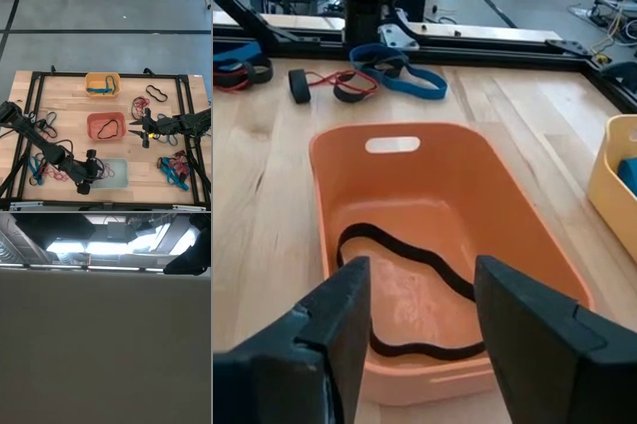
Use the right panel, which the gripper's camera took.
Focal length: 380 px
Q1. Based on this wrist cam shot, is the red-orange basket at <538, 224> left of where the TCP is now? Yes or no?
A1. no

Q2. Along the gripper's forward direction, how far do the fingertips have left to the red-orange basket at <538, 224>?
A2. 13.3 centimetres

